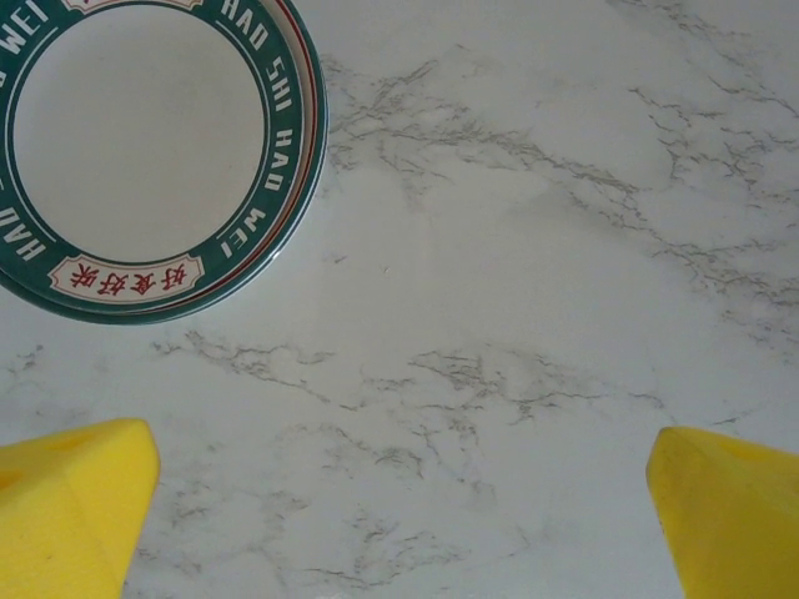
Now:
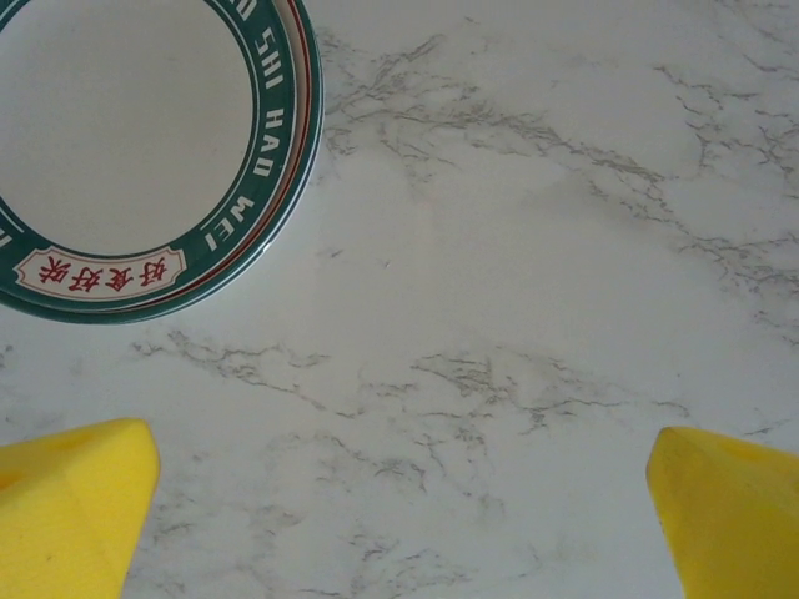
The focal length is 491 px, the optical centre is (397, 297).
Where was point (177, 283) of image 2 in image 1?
[196, 288]
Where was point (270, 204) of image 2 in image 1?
[280, 215]
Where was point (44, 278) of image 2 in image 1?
[75, 283]
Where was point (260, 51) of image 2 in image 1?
[270, 78]
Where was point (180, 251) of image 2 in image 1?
[198, 258]
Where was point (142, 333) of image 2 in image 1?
[162, 334]
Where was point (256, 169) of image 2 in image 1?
[267, 183]
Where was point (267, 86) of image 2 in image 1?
[277, 109]
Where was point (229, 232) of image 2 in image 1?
[242, 241]
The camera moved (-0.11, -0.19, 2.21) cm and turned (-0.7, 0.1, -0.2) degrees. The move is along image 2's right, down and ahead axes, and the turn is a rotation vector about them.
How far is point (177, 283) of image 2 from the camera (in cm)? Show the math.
Match in image 1: (196, 288)
Lens distortion: small
Corrected for the turn = (196, 288) rotated by (0.7, -0.1, 0.2) degrees = (195, 281)
Disparity in x = 195 - 177 = 18 px
Pixels from centre = 195 - 397 = -202 px
Depth = (focal length * move right - pixels from centre * move ahead) / disparity = (491 * (-0.11) - (-202) * 2.21) / 18 = (-54.01 - (-446.42)) / 18 = 392.41 / 18 = 21.8 cm
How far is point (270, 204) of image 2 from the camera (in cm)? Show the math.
Match in image 1: (280, 215)
Lens distortion: small
Corrected for the turn = (280, 215) rotated by (0.7, -0.1, 0.2) degrees = (279, 208)
Disparity in x = 279 - 270 = 9 px, too small to triangulate
Depth ≈ 20.8 cm
